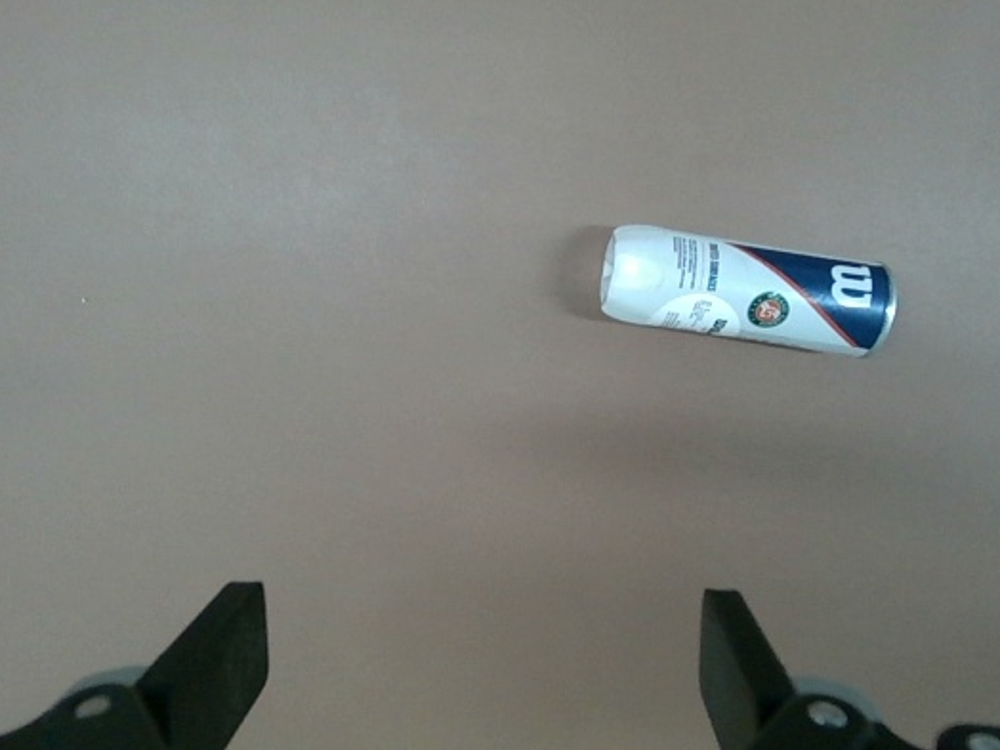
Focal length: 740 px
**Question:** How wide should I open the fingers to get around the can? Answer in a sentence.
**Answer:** In reality, the can is 0.071 m wide.

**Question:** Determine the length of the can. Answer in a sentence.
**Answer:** Lengthwise, the can comes in at around 0.220 m.

